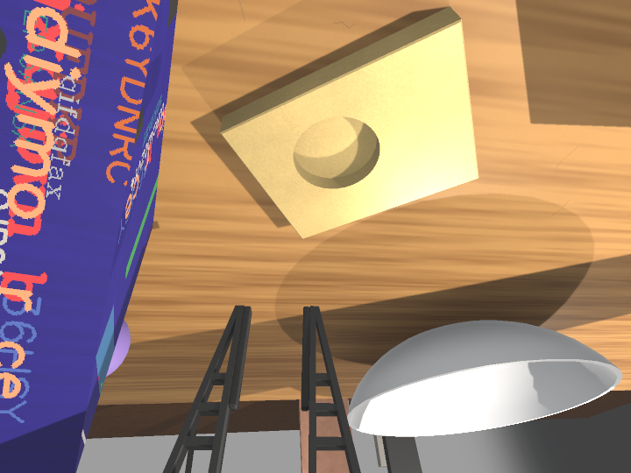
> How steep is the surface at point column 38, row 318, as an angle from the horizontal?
approximately 34°
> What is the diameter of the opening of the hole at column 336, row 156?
approximately 31 millimeters
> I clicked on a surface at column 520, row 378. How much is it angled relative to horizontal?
approximately 44°
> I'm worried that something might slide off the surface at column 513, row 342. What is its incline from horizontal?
approximately 59°
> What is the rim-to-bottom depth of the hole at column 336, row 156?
approximately 6 millimeters
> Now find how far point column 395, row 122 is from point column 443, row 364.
approximately 147 millimeters
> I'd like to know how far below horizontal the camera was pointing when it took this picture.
approximately 40°
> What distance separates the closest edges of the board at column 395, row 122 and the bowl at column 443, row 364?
approximately 107 millimeters
